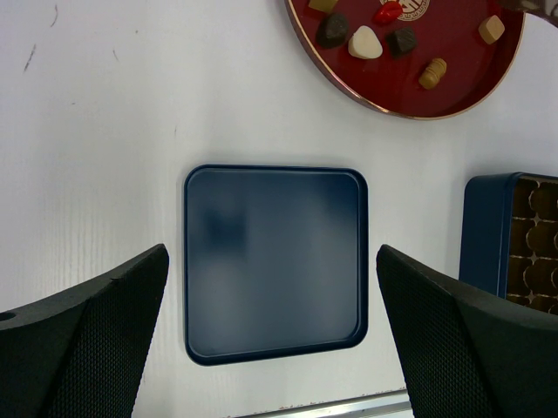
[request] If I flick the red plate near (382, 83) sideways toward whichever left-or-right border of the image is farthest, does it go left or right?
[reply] Left.
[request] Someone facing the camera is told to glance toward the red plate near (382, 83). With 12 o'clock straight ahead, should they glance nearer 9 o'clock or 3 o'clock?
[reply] 9 o'clock.
